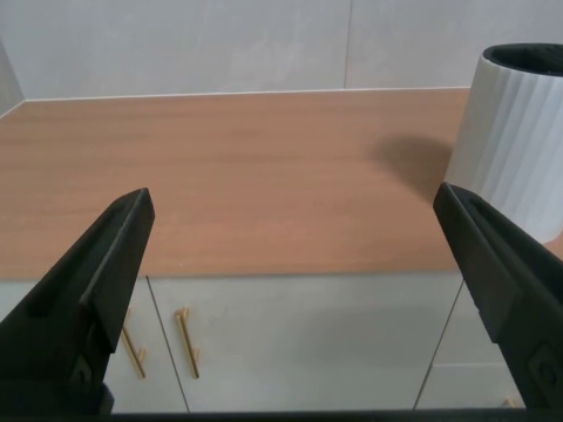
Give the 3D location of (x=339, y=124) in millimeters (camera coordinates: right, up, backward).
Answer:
(113, 170, -762)

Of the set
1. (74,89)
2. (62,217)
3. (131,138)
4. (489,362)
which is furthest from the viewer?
(74,89)

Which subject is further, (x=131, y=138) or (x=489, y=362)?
(x=131, y=138)

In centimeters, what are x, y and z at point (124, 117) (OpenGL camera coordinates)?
(-33.9, 20.1, -81.2)

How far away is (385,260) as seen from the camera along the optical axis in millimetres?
440

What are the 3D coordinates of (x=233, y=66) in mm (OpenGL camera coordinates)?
(-111, 334, -882)

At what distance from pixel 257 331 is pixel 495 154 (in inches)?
14.19

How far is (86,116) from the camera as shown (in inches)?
32.34

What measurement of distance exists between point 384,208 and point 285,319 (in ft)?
0.655

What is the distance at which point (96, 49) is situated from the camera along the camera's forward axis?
2.770 ft

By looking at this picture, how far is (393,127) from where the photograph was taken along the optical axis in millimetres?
753

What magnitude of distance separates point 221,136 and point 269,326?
1.225 feet

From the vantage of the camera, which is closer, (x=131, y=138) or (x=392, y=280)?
(x=392, y=280)

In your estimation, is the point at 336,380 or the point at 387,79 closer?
the point at 336,380

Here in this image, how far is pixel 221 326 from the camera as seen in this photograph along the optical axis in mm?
509

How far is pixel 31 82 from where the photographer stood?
87.8 centimetres

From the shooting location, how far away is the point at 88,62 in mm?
859

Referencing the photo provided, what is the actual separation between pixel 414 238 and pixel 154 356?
40.4 centimetres

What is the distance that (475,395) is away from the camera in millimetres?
666

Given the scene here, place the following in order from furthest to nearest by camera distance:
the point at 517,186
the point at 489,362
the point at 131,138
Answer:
the point at 131,138 > the point at 489,362 > the point at 517,186

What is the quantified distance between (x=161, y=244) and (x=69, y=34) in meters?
0.648

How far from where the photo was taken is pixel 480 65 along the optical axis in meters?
0.407

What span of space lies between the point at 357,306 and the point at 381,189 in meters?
0.176
